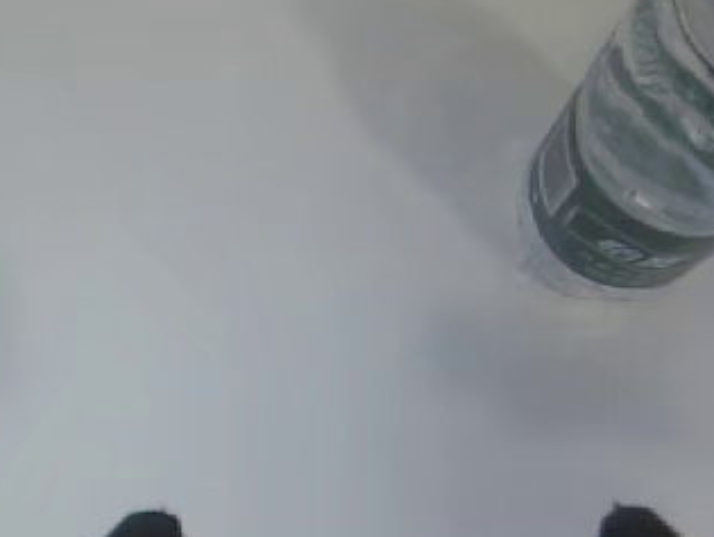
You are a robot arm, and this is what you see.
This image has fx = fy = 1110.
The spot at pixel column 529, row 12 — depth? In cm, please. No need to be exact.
38 cm

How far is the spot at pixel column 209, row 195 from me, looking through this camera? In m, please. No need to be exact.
0.35 m

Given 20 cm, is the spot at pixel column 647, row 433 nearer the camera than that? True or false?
false

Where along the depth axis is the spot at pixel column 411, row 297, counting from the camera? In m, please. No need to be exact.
0.35 m

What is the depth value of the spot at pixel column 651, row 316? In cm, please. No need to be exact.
35 cm

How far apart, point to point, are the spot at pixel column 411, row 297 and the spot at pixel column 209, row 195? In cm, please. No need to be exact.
7 cm

